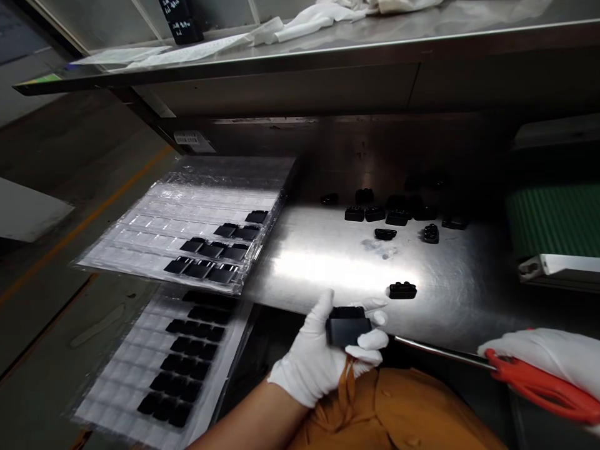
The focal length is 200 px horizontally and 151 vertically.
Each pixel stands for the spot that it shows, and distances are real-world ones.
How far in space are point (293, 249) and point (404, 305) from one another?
303mm

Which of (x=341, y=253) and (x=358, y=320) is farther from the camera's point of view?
(x=341, y=253)

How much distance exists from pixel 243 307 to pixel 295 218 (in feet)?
1.605

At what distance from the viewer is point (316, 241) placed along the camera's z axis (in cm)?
53.1

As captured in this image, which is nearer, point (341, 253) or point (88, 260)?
point (341, 253)

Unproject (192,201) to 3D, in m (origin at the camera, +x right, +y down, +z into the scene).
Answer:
(-0.316, -0.092, 0.615)

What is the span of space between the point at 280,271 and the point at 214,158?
23.24 inches

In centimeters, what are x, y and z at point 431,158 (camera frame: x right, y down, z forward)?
(40.0, -27.0, 58.2)

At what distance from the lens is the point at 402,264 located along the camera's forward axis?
450 millimetres

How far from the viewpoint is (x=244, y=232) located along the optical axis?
50.0 centimetres

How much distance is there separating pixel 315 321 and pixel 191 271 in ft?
1.110

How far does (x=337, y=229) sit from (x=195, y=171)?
1.789 ft

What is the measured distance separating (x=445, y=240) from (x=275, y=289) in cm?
44.5

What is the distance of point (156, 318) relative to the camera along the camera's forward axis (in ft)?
2.728

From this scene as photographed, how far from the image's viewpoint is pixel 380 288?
42.7cm

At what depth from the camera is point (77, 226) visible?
83.74 inches

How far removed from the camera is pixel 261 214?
1.676 feet

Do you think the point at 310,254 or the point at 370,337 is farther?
the point at 310,254

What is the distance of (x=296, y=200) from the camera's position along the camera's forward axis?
677mm

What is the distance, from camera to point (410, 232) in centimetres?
50.0

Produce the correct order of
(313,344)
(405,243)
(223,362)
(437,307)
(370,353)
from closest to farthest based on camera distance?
(370,353) < (313,344) < (437,307) < (405,243) < (223,362)

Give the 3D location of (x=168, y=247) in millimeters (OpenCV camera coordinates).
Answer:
(-335, 76, 532)

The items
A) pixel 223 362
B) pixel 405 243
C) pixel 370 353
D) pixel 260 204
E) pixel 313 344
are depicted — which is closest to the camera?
pixel 370 353
